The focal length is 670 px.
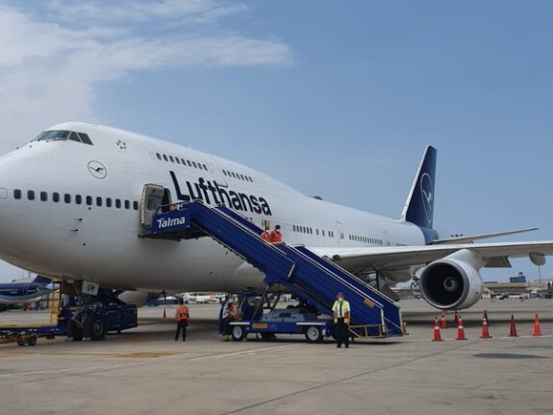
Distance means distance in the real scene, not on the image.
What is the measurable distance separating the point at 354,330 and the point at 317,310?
2.34 m

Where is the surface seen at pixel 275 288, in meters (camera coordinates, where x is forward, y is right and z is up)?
(19.12, -0.04, -2.32)

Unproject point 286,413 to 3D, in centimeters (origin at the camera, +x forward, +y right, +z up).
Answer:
(718, 11, -222)

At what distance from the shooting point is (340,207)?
105ft

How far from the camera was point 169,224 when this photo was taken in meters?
17.9

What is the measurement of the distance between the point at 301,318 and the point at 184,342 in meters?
3.26

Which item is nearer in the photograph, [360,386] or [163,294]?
[360,386]

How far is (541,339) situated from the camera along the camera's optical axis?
54.9 feet

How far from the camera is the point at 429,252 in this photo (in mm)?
23118

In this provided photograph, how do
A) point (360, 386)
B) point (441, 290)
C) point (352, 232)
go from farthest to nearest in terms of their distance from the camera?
point (352, 232), point (441, 290), point (360, 386)

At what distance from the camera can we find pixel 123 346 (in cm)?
1682

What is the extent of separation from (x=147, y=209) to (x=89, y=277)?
2388 millimetres

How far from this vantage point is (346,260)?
79.3 ft

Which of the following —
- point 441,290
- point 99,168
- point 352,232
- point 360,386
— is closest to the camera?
point 360,386

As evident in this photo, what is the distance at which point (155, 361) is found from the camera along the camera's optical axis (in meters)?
13.0

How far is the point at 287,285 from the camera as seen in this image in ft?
59.4

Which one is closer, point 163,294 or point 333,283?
point 333,283

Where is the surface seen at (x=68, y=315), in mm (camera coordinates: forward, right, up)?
(18640, -5870, -3037)

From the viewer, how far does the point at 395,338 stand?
59.9 ft

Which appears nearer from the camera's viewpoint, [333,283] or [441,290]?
[333,283]

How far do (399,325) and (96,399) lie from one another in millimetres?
10883

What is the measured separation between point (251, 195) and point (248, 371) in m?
12.7

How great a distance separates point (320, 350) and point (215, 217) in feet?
17.9
